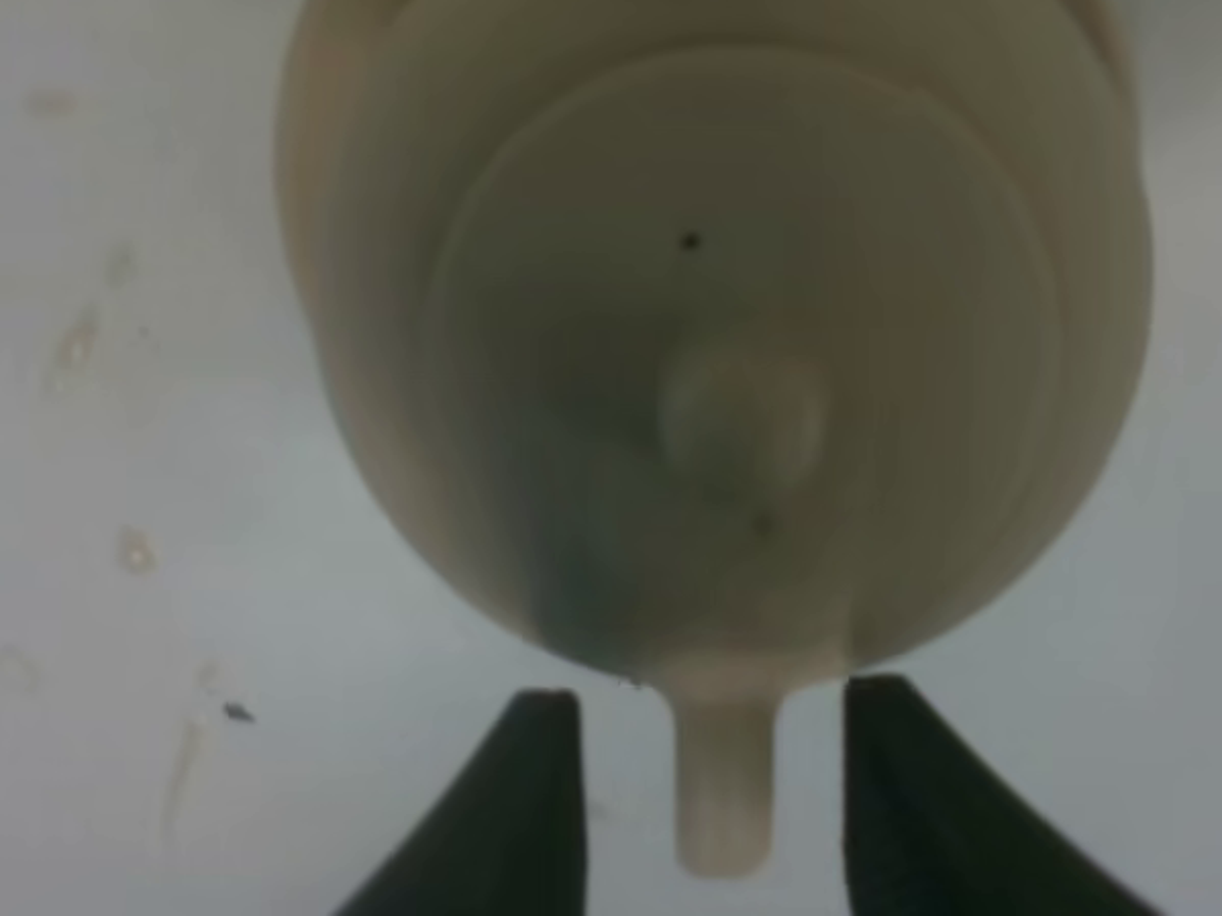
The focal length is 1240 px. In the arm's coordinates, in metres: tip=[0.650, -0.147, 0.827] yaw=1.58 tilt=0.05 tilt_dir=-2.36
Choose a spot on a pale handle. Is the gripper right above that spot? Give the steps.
Pale handle: at (723, 741)
Where the gripper would land: (682, 719)
Offset right in the picture ≈ 0.004 m
Offset up in the picture ≈ -0.004 m
Picture right, in the arm's axes = (cos(yaw), sin(yaw)) = (cos(1.58), sin(1.58)) = (-0.009, 1.000)
Picture up, in the arm's axes = (-sin(yaw), cos(yaw)) = (-1.000, -0.009)
Move = offset right · picture right + offset up · picture up = 0.004 · (-0.009, 1.000) + (-0.004) · (-1.000, -0.009) = (0.004, 0.004) m
Target = tip + move = (0.650, -0.147) + (0.004, 0.004) = (0.654, -0.143) m
Length of the move = √(0.004² + 0.004²) = 0.006 m
Lined up (within 0.02 m)? 0.006 < 0.02, so yes
